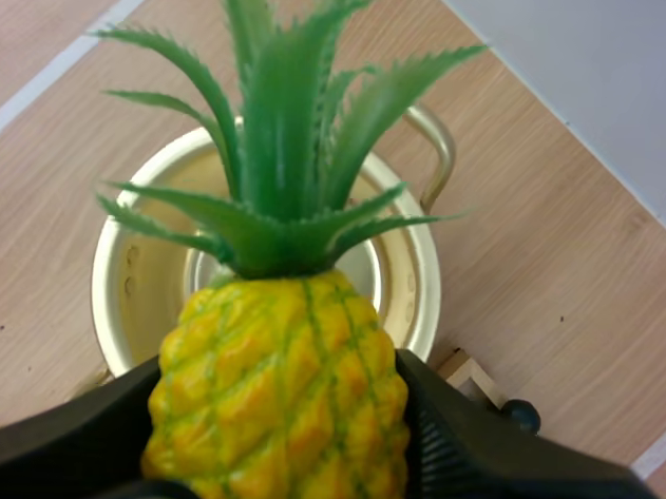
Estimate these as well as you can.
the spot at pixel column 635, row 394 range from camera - 9.9 in
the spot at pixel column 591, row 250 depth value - 10.2 in
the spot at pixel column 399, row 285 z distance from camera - 7.7 in
